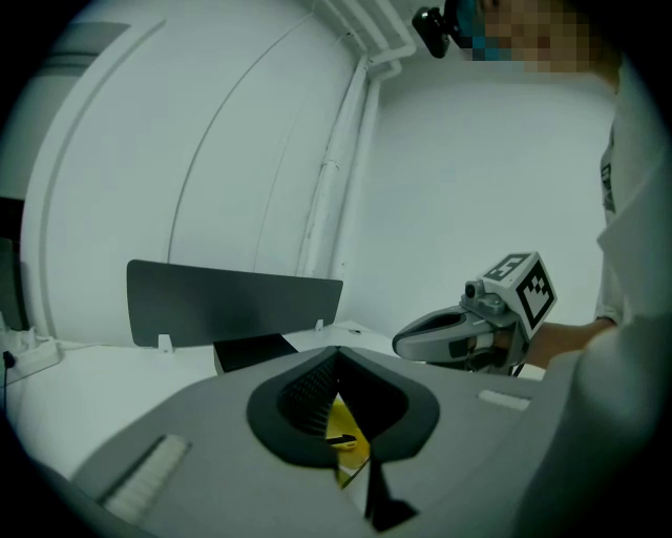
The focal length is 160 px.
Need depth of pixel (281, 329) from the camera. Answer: Relative to the camera, pixel (281, 329) sits at a depth of 58.3 centimeters.
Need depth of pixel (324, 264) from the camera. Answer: Relative to the camera, pixel (324, 264) sits at a depth of 86.0 centimeters.
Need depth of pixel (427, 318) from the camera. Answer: Relative to the camera, pixel (427, 318) sits at a depth of 18.5 centimeters.
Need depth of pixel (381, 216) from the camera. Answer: Relative to the camera, pixel (381, 216) sits at a depth of 94.6 centimeters.
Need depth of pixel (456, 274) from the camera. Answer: Relative to the camera, pixel (456, 274) sits at a depth of 67.9 centimeters.
